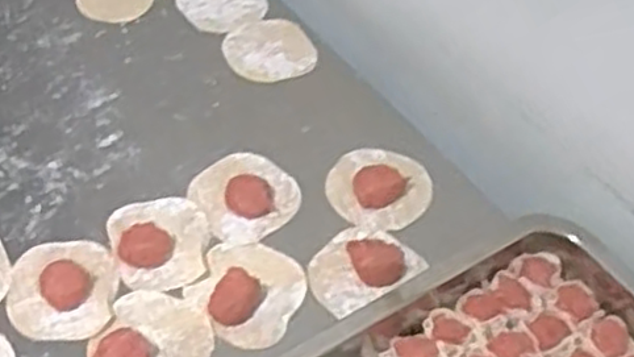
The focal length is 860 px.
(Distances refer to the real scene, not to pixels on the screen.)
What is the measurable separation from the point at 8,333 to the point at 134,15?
345mm

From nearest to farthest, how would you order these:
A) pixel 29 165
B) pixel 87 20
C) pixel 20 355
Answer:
pixel 20 355 → pixel 29 165 → pixel 87 20

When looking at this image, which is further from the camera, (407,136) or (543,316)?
(407,136)

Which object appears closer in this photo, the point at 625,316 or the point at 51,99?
the point at 625,316

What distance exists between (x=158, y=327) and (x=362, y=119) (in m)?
0.252

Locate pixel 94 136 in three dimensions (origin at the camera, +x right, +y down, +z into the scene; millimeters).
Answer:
(-188, -35, 714)

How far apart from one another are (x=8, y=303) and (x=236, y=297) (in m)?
0.165

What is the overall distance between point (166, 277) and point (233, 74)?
8.57 inches

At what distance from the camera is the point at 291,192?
2.261 ft

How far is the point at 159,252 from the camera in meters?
0.640

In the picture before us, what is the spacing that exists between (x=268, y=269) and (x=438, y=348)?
0.135 m

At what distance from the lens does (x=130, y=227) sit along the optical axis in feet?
2.107

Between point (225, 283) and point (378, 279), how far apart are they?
11.1cm

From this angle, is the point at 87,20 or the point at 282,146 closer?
the point at 282,146

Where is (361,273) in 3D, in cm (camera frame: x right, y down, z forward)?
(3.1, 6.9, 64.3)

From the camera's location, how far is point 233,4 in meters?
0.829

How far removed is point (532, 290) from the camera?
2.017ft

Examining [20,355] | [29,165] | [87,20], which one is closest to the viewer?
[20,355]

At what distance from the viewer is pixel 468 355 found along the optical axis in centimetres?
58.1

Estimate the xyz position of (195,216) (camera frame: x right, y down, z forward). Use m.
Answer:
(-0.095, 0.030, 0.668)

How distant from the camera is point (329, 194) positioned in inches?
27.12

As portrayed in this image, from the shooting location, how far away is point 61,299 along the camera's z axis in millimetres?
608

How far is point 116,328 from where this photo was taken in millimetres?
596
